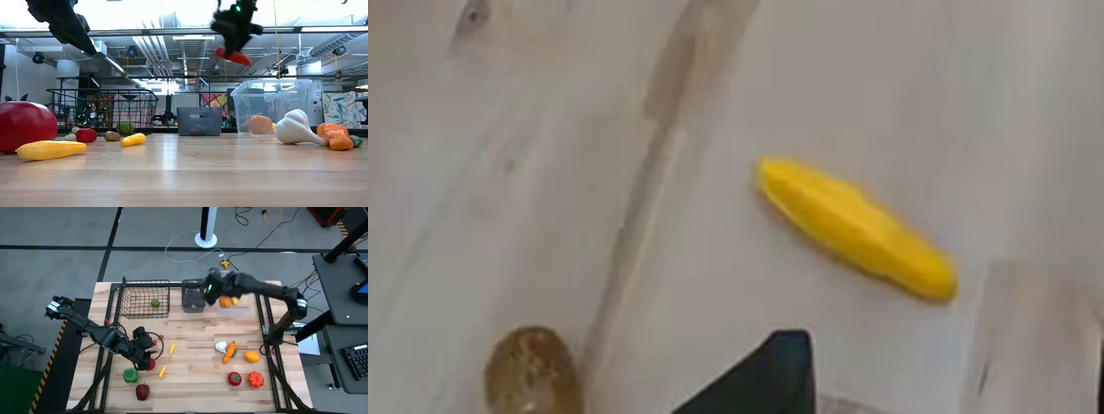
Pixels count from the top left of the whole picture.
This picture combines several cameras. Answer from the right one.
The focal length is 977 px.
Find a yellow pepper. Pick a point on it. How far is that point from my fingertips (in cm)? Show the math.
Where the fingertips would meet: at (962, 370), depth ≈ 11.0 cm
Yellow pepper: at (855, 228), depth ≈ 26.0 cm
Ahead = object depth - fingertip depth = 26.0 - 11.0 = 15.0 cm
Right of the fingertips ≈ -1.4 cm
Down from the fingertips ≈ -1.2 cm
Straight-line distance = √(ahead² + right² + down²) = √(15.0² + (-1.4)² + (-1.2)²) = 15.1 cm
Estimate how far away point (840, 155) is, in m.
0.284
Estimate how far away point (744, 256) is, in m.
0.272
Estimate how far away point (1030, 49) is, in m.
0.296
